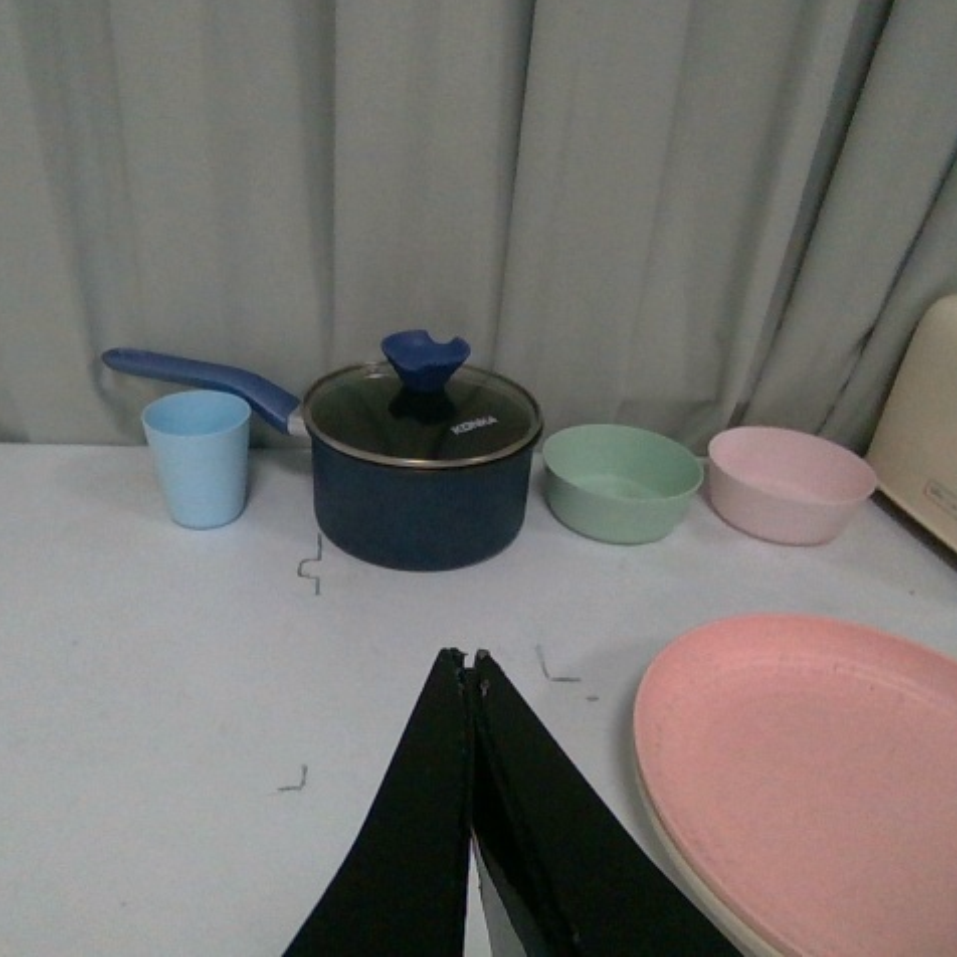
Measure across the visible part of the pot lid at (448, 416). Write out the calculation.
Physical span ≈ 16.5 cm
Opposite edges: (302, 413), (539, 419)
Apparent span = √((539 - 302)² + (419 - 413)²) = 237 px
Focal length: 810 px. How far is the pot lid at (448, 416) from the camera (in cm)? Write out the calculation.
Depth = focal length · physical span / apparent span = 810 · 16.5 / 237 = 56.4 cm
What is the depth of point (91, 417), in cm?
67.4
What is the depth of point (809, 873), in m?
0.352
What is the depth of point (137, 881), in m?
0.353
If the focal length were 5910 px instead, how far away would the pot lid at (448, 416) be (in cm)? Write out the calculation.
Depth = focal length · physical span / apparent span = 5910 · 16.5 / 237 = 411.5 cm
